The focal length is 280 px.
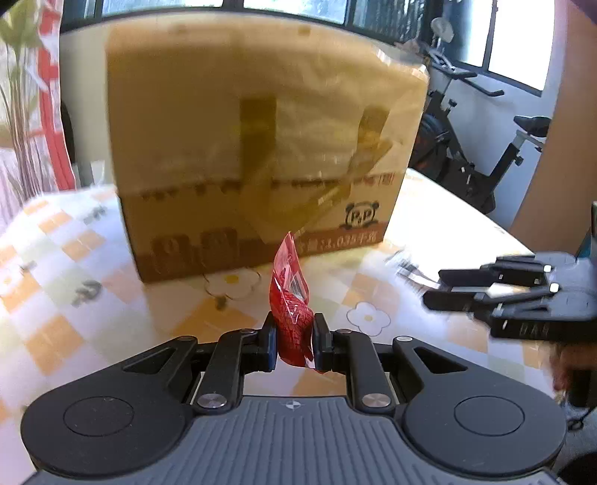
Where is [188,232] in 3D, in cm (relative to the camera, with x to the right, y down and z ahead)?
(-9.1, -1.7, 23.0)

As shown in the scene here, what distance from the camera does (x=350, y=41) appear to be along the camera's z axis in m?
0.176

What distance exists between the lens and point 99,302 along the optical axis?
217 millimetres

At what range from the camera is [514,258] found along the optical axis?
20.4cm

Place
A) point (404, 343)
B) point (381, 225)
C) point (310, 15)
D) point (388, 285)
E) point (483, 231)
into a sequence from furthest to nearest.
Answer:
1. point (310, 15)
2. point (483, 231)
3. point (381, 225)
4. point (388, 285)
5. point (404, 343)

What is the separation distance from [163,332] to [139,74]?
0.653 feet

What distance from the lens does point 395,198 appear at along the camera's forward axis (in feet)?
1.017

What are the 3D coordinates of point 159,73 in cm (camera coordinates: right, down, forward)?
(-9.1, -12.0, 14.3)

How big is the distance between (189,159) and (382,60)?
0.186 m

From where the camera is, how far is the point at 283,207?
25.1cm

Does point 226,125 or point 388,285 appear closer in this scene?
point 226,125

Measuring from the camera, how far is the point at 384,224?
330 millimetres

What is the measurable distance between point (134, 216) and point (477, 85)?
73.46 inches

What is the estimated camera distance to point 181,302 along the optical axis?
0.236 meters

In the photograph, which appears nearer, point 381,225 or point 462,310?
point 462,310

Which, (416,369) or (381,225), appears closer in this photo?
(416,369)

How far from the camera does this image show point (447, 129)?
1.305 meters

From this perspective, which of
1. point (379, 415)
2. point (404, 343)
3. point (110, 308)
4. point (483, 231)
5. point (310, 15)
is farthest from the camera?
point (310, 15)

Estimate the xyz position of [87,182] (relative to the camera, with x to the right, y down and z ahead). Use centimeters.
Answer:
(-79.4, -26.9, 83.0)

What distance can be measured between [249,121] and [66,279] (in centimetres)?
25.4

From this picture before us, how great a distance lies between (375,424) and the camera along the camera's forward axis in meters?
0.051

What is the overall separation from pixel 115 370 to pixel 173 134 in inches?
6.57

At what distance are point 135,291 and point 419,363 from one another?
9.89 inches
